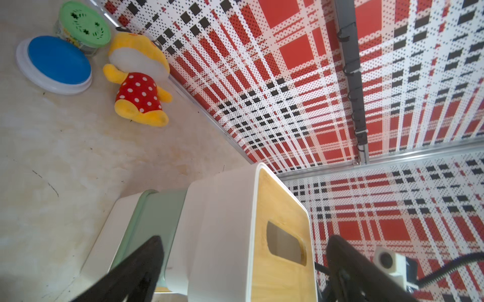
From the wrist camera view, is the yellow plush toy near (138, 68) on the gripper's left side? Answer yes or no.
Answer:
yes
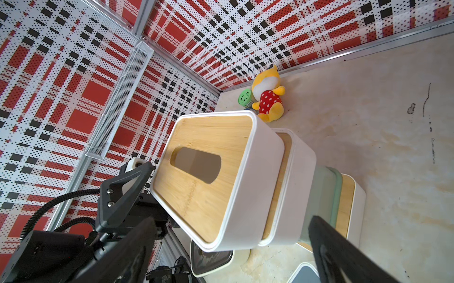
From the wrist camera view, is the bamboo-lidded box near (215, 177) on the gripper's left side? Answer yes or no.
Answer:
yes
